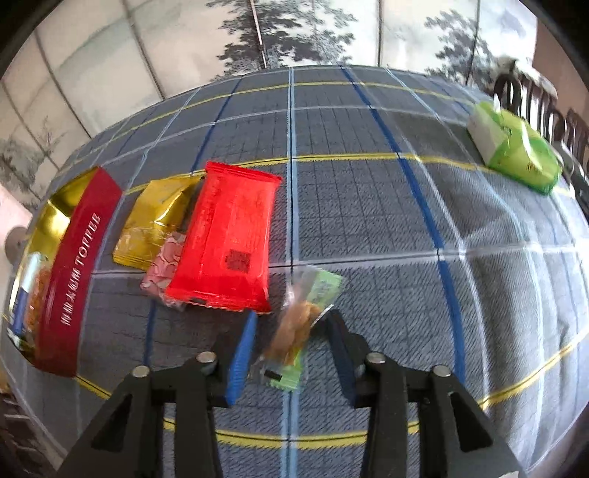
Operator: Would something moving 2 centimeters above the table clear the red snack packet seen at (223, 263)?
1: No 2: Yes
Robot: 1
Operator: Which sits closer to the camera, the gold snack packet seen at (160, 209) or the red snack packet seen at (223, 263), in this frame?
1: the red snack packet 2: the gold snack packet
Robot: 1
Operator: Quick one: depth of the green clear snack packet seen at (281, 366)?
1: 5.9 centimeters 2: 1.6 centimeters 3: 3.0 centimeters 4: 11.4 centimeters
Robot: 4
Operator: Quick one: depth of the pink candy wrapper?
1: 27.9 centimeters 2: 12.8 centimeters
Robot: 2
